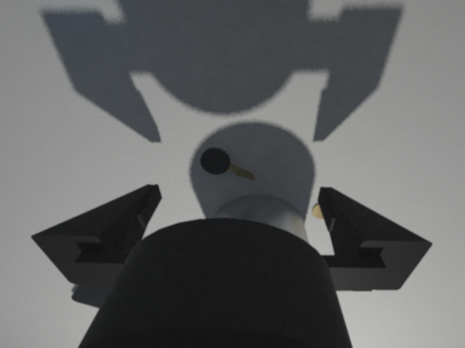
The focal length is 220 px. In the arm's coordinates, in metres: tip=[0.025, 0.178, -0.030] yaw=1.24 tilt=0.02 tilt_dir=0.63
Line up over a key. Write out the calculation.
Key: pixel (221, 164)
Where the gripper would land: (241, 165)
Offset right in the image: about -0.014 m
Offset up in the image: about 0.004 m
Image right, in the arm's axes = (cos(yaw), sin(yaw)) = (cos(1.24), sin(1.24)) = (0.325, 0.946)
Image up, in the arm's axes = (-sin(yaw), cos(yaw)) = (-0.946, 0.325)
Move = offset right * image right + offset up * image up = -0.014 * (0.325, 0.946) + 0.004 * (-0.946, 0.325) = (-0.008, -0.012) m
Target = tip + move = (0.025, 0.178) + (-0.008, -0.012) = (0.017, 0.166) m
Length of the move = sqrt((-0.008)^2 + (-0.012)^2) = 0.014 m
Lined up already (within 0.02 m)? 0.014 < 0.02, so yes
